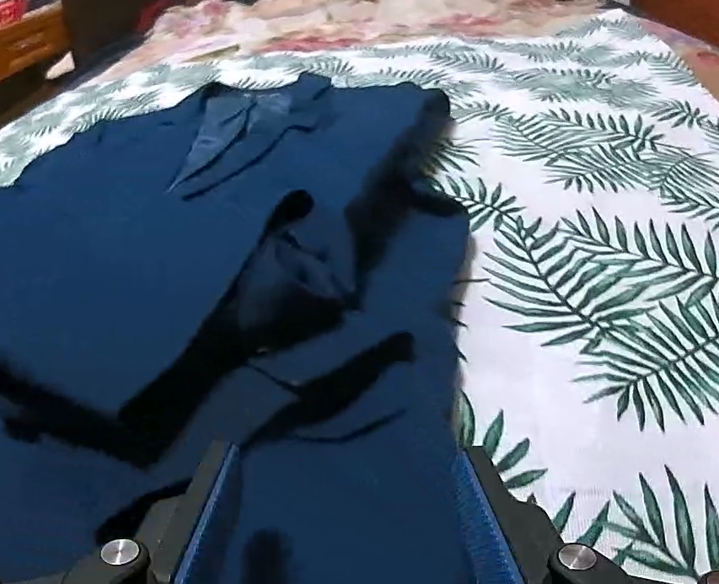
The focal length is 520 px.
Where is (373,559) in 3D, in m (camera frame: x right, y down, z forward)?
(0.004, 0.071, 0.125)

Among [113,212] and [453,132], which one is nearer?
[113,212]

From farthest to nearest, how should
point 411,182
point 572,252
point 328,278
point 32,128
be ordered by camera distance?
point 32,128, point 411,182, point 572,252, point 328,278

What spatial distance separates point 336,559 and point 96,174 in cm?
45.0

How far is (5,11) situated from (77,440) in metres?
2.13

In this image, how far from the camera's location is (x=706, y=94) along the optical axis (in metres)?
0.45

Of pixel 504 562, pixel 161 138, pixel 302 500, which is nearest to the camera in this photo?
pixel 504 562

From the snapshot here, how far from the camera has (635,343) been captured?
8.27 inches

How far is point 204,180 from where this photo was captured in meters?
0.40

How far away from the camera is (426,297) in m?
0.23

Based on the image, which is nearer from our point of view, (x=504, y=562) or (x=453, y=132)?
(x=504, y=562)

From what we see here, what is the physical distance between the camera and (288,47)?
961mm

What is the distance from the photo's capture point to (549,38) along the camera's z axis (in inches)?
30.75

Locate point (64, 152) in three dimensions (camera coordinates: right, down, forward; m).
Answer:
(-0.332, -0.164, 0.506)

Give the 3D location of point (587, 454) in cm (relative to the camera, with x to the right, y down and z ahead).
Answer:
(8.0, 5.6, 16.2)

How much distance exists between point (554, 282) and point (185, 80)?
729 millimetres

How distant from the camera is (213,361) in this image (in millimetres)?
177

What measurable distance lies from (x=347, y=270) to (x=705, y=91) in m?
0.51

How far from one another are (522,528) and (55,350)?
167mm

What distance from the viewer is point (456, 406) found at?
0.595 feet

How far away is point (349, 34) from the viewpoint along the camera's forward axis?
1.05 metres

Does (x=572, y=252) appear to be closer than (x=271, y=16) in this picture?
Yes

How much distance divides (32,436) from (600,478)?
217 millimetres
